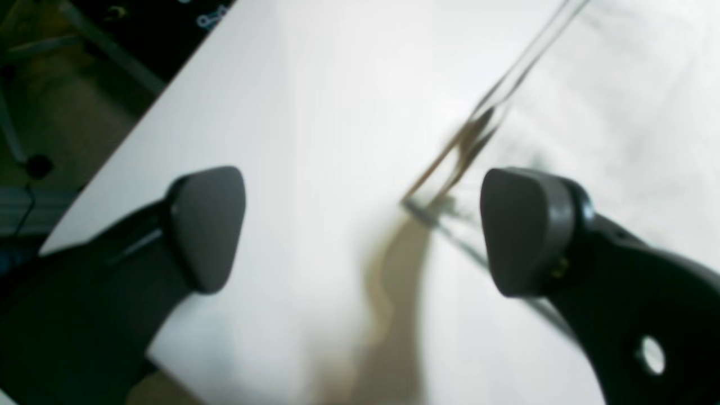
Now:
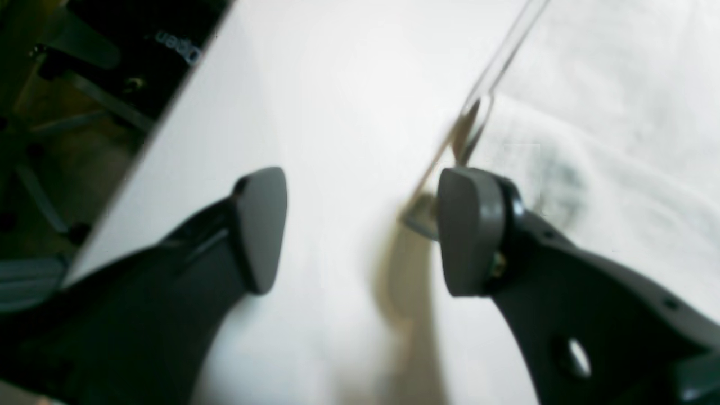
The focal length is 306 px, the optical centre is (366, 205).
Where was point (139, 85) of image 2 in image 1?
[121, 15]
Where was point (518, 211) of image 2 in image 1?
moved
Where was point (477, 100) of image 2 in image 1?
[489, 108]
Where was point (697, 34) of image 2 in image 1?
[684, 88]
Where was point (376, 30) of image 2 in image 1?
[410, 22]
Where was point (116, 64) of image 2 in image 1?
out of view
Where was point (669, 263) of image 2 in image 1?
hidden
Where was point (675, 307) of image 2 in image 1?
on the gripper
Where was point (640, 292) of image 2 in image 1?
on the gripper
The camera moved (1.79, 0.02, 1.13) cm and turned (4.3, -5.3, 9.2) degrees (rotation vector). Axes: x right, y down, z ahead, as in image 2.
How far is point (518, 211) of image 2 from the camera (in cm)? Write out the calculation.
In image 1: it moved, so can't triangulate
Estimated depth ≈ 7.6 cm
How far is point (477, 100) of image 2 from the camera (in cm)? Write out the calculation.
In image 1: (489, 108)
Lens distortion: small
With the camera's turn undone = (489, 108) rotated by (-4.3, 5.3, -9.2) degrees = (504, 109)
Shift in x = 504 - 477 = 27 px
Pixels from centre = 504 - 366 = 138 px
Depth = (focal length × move right - pixels from centre × move ahead) / shift = (306 × 1.79 - 138 × 1.13) / 27 = (547.74 - 155.94) / 27 = 391.8 / 27 = 14.5 cm
